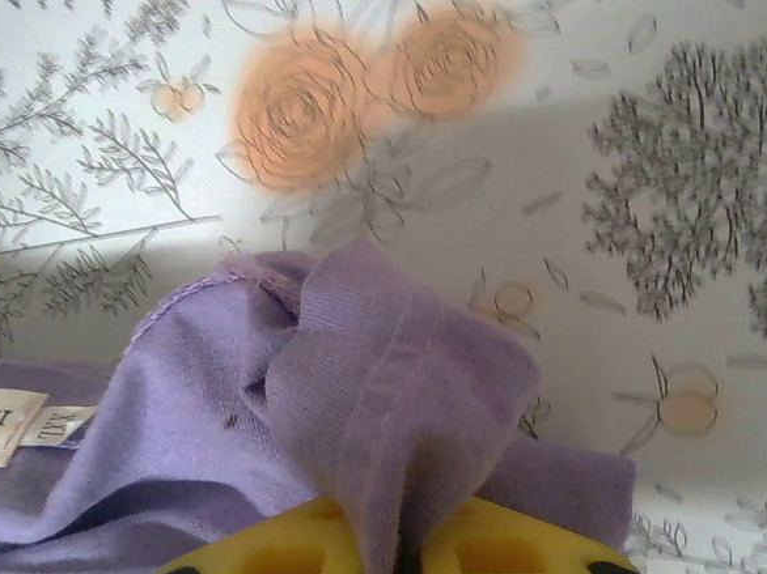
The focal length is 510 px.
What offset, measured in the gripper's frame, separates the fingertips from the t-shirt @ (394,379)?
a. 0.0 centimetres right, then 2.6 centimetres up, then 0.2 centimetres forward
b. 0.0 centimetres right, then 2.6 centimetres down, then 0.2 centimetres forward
a. 0.0 centimetres right, then 2.6 centimetres up, then 0.2 centimetres forward
